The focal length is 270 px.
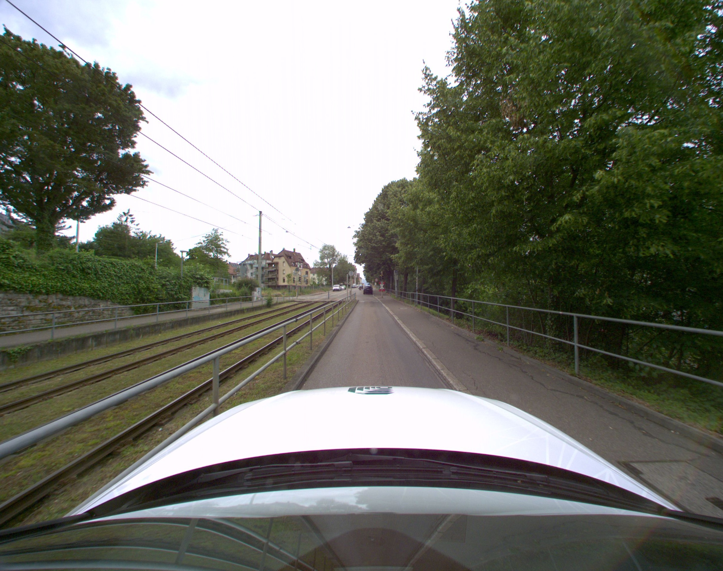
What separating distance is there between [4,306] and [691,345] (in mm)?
18085

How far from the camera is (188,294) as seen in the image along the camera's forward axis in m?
18.5

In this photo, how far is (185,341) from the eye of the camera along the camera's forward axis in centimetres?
1097

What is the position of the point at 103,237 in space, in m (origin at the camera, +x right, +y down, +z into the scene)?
(-49.28, -8.50, 50.60)

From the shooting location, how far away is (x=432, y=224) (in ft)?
43.1

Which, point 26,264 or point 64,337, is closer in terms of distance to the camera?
point 64,337

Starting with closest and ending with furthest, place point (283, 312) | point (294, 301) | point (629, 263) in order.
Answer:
point (629, 263), point (283, 312), point (294, 301)

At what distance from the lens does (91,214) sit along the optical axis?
1763 centimetres

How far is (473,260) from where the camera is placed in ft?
22.0

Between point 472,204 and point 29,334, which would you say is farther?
point 29,334

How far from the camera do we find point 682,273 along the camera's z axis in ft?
14.6

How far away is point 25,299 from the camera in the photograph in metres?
9.99

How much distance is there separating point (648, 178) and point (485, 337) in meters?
4.89

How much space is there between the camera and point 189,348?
9.94m

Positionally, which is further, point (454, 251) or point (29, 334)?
point (29, 334)

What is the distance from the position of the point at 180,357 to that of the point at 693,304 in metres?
11.7

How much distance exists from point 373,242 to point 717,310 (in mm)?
22345

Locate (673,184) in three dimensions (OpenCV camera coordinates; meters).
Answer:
(3.46, -1.10, 3.05)

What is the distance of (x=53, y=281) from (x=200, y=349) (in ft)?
23.8

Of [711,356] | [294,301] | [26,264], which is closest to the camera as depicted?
[711,356]

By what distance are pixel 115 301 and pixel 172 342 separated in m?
5.72

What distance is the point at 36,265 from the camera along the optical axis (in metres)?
10.4

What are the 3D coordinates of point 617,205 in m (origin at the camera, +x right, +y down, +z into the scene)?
(3.01, -0.92, 3.24)
